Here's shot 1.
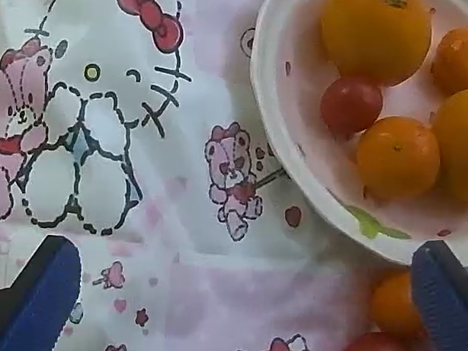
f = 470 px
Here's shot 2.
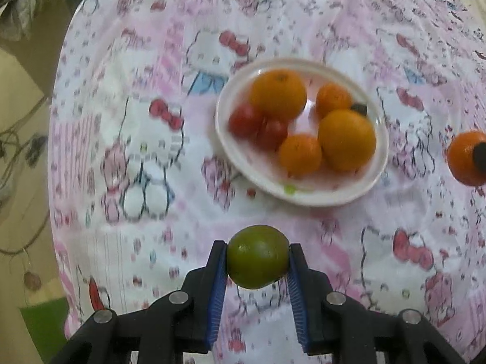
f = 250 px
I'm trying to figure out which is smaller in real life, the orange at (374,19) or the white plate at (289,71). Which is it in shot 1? the orange
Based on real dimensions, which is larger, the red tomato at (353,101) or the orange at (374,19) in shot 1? the orange
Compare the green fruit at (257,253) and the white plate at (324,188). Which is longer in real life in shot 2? the white plate
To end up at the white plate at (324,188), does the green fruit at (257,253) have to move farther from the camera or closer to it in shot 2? farther
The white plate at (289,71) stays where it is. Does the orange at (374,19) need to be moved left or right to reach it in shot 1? left
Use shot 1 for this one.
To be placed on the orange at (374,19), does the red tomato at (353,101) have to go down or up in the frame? up
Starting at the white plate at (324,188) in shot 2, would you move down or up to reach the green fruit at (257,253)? down
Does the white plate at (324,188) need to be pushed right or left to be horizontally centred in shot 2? left
